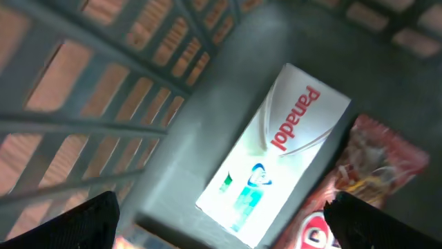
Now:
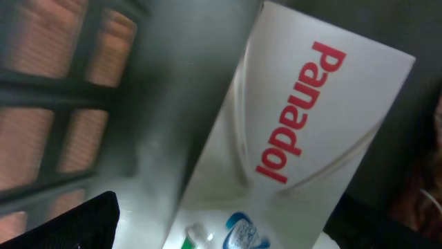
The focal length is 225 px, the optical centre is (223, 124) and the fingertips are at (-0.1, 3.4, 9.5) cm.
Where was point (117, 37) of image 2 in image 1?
[197, 68]
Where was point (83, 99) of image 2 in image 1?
[171, 84]
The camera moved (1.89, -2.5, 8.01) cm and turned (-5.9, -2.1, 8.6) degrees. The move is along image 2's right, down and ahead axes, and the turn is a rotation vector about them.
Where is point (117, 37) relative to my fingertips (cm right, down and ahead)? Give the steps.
Same point in image 1: (197, 68)
Lens distortion: small
Without the rotation = (197, 68) rotated by (5.9, 2.1, -8.6) degrees = (195, 47)
Shift in x = 195 - 117 = 78 px
Pixels from centre = 195 - 223 = -28 px
Depth = (focal length × move right - pixels from centre × move ahead) / shift = (225 × 1.89 - (-28) × 8.01) / 78 = (425.25 - (-224.28)) / 78 = 649.53 / 78 = 8.3 cm
Right of the camera = (x - centre x) × depth / focal length = (117 - 223) × 8.3 / 225 = -3.9 cm
Down from the camera = (y - centre y) × depth / focal length = (37 - 124) × 8.3 / 225 = -3.2 cm
From the fingertips = (right, down, depth) - fingertips = (-3.9, -3.2, 8.3) - (-0.1, 3.4, 9.5) = (-3.8, -6.6, -1.2) cm
Between the fingers? no
